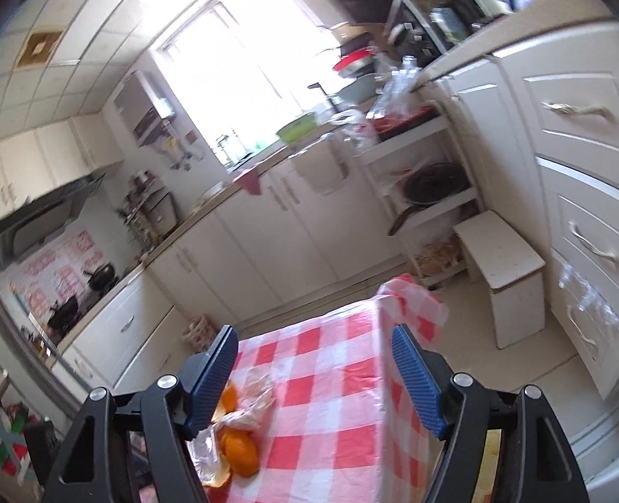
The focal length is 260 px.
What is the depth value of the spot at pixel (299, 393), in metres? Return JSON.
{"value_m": 0.384}

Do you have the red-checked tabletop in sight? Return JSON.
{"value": true}

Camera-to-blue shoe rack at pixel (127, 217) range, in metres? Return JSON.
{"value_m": null}

